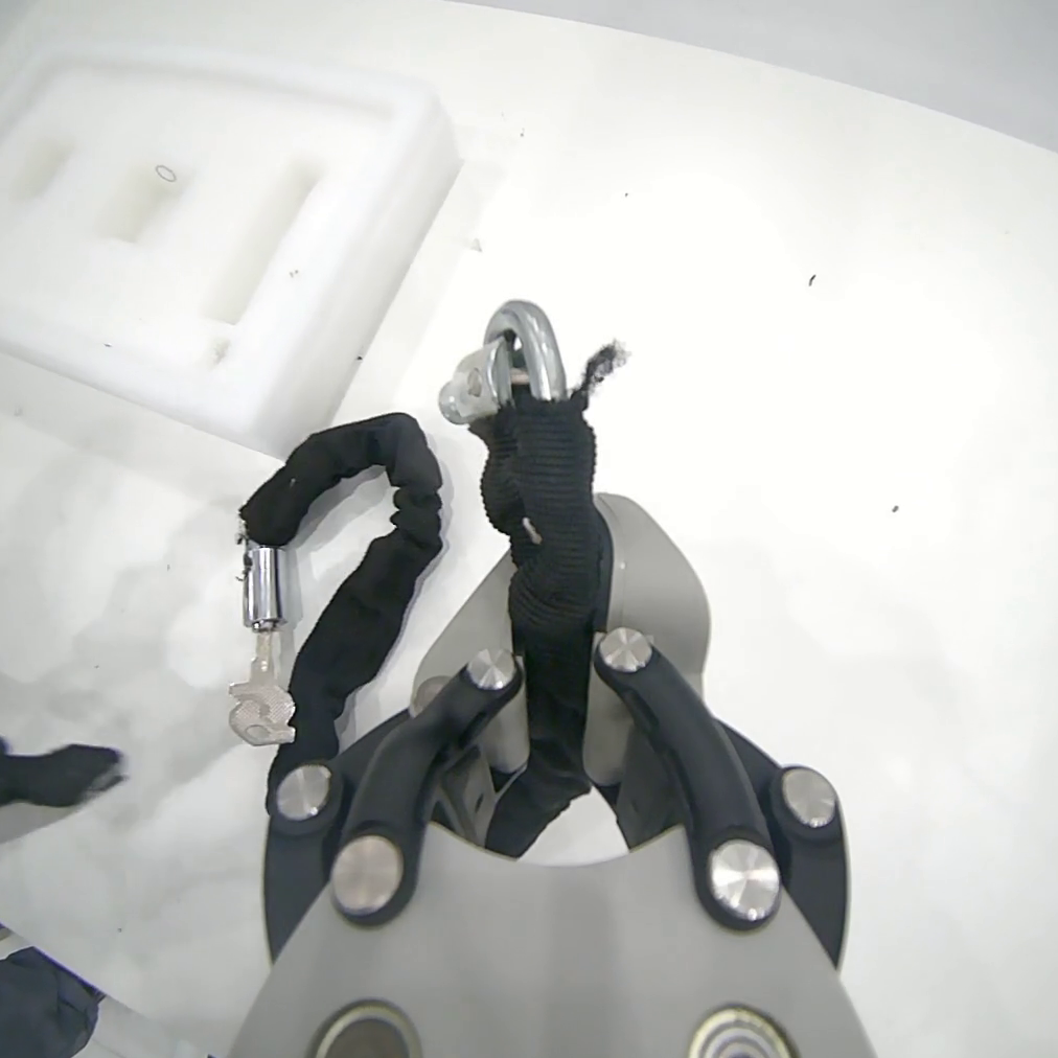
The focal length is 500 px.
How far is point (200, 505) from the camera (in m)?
0.252
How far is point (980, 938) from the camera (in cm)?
19.7
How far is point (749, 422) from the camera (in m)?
0.247
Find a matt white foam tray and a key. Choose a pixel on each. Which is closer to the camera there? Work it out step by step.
Matt white foam tray: at (197, 235), depth ≈ 24.4 cm
Key: at (261, 714), depth ≈ 21.4 cm
Compare the depths: 21.4 < 24.4
Closer: key
